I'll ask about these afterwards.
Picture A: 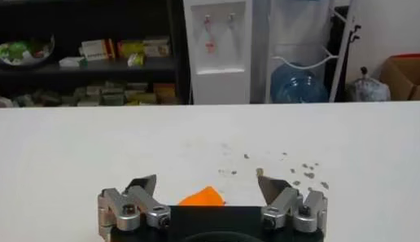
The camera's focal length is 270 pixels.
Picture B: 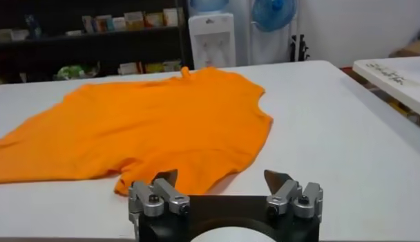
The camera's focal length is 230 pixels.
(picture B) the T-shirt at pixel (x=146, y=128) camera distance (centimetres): 45
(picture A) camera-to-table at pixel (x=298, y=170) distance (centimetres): 32
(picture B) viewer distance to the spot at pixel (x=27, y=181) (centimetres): 35
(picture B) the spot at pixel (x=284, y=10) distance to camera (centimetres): 133
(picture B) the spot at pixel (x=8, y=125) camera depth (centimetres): 54
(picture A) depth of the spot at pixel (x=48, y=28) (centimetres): 157
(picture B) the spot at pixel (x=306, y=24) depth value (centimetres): 177
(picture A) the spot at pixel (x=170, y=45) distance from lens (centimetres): 153
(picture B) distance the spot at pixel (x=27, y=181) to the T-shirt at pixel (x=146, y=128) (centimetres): 20
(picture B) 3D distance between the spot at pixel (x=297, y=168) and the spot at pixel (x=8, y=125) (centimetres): 64
